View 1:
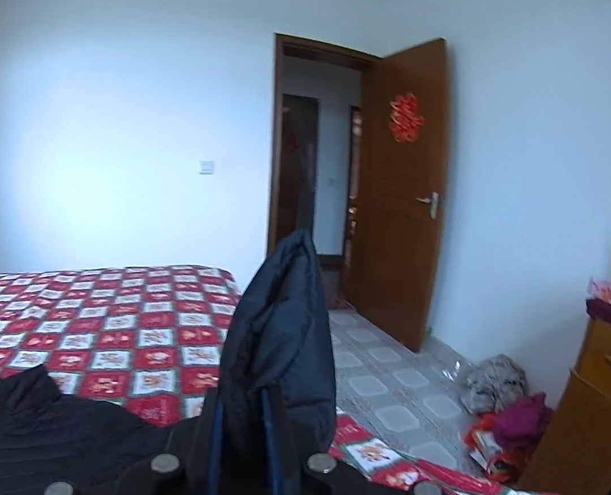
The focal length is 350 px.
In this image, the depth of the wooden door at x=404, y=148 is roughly 2.10m.
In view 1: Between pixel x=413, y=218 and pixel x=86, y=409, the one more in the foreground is pixel x=86, y=409.
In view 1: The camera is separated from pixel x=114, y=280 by 1.13m.
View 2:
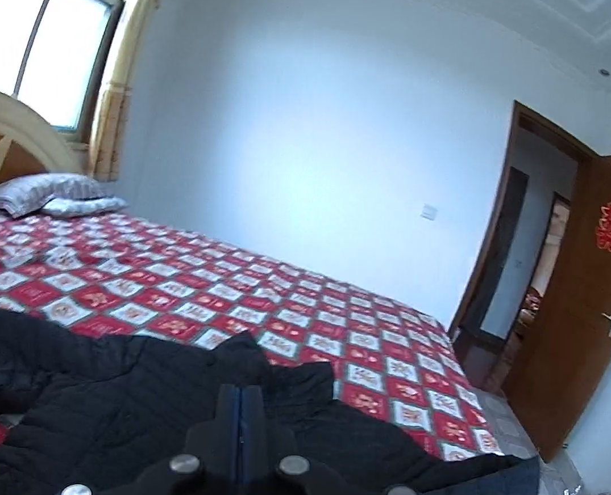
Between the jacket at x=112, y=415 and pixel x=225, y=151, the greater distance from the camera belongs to pixel x=225, y=151.
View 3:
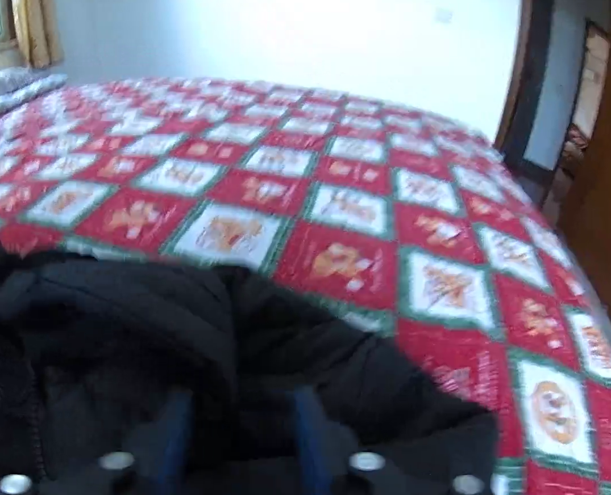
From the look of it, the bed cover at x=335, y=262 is 0.29m from the camera.
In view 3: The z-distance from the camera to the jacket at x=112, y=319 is 0.12m.
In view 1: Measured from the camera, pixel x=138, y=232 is 1.94m away.
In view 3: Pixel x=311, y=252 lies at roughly 0.29m from the camera.
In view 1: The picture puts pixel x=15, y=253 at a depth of 1.60m.
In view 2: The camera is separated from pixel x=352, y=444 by 0.37m.
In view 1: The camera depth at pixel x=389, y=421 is 1.21m.
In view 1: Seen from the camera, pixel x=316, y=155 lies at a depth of 3.83m.
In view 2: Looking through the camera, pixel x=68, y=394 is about 0.27m away.
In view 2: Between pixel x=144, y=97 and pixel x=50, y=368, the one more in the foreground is pixel x=50, y=368.
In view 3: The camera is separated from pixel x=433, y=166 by 0.52m.
